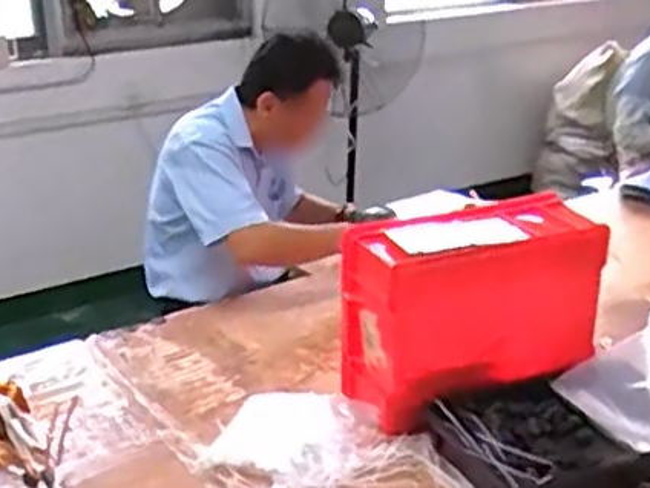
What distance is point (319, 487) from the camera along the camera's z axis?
4.057 feet

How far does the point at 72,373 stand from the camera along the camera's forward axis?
156.1 centimetres

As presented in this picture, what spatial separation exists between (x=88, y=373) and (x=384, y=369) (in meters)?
0.544

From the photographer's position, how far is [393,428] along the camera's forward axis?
134.9cm

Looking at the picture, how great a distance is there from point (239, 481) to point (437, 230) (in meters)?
0.489

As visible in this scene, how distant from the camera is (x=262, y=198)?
2.026m

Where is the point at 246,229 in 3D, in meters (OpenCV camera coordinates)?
(-0.160, -0.030, 1.820)

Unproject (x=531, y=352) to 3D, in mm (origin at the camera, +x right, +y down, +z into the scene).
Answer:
(320, 168, 1413)

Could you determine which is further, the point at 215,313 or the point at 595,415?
the point at 215,313

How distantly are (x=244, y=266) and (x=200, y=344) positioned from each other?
256mm

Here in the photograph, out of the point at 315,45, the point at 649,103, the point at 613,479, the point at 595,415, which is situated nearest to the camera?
the point at 613,479

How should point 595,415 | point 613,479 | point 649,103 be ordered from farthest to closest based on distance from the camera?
point 649,103, point 595,415, point 613,479

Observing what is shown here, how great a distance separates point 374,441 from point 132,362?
52.1cm

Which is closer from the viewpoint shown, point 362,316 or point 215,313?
point 362,316

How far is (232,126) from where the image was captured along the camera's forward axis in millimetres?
1812

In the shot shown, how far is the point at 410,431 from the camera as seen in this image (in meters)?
1.349

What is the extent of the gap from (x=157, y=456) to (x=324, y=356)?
1.295 ft

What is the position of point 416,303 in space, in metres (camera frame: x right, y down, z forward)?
(0.132, 0.085, 1.308)

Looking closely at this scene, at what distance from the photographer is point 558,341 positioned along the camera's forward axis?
4.650 ft

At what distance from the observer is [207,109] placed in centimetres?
181.3

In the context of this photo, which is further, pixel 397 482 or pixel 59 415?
pixel 59 415

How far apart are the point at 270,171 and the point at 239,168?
0.426ft

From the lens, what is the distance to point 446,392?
4.360ft
